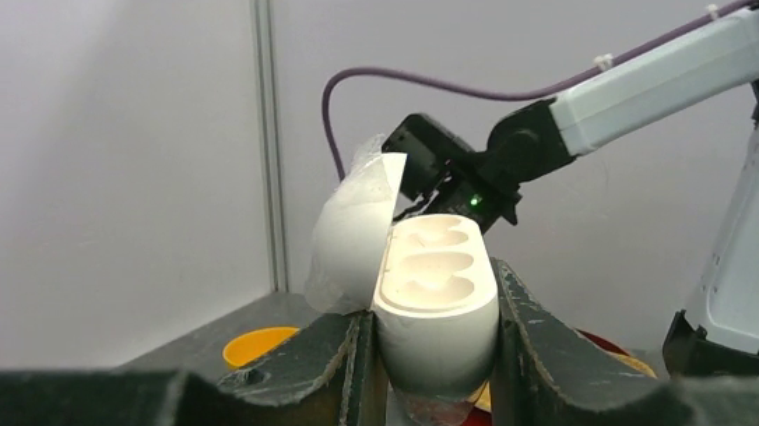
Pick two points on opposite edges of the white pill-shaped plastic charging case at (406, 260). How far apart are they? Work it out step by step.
Physical span ≈ 5.3 cm
Edge pixels: (351, 175), (483, 380)
Span in pixels = sqrt((483 - 351)^2 + (380 - 175)^2) = 244 px
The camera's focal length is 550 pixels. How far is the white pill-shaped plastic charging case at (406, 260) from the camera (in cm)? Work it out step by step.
Distance = focal length * physical span / span in pixels = 550 * 5.3 / 244 = 11.9 cm
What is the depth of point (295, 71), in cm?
99.4
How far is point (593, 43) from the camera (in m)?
0.790
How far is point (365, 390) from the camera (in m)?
0.084
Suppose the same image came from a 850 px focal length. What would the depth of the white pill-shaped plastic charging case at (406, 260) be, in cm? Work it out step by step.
Distance = focal length * physical span / span in pixels = 850 * 5.3 / 244 = 18.5 cm
